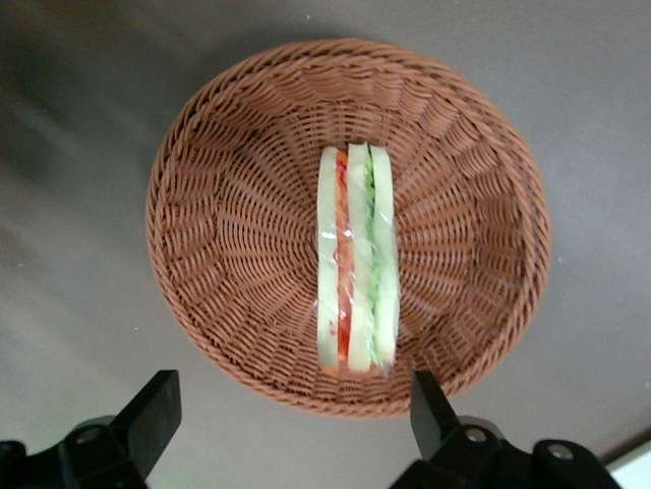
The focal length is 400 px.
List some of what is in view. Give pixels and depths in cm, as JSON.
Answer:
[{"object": "sandwich", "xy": [353, 275], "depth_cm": 23.9}, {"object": "basket", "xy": [235, 205], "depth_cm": 32.6}]

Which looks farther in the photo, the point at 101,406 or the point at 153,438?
the point at 101,406

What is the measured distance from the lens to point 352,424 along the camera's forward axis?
41.8 cm

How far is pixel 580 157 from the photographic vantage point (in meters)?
0.283

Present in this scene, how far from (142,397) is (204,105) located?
7.76 inches

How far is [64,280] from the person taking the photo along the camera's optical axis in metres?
0.406

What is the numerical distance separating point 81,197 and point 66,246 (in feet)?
0.196

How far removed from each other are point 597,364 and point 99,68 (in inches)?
19.19

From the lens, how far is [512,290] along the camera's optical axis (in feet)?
0.909

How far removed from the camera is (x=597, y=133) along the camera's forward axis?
0.902ft

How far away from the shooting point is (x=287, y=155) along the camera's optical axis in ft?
0.995

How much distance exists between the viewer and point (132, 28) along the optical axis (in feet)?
0.978

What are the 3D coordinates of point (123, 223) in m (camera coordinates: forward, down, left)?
(0.367, -0.025, 0.191)

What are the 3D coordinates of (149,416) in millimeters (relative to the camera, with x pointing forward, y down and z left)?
(122, 52, 56)

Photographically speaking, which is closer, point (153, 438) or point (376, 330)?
point (153, 438)

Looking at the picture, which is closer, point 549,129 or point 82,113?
point 549,129

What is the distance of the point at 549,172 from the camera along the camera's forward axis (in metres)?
0.290

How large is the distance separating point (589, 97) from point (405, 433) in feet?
1.125
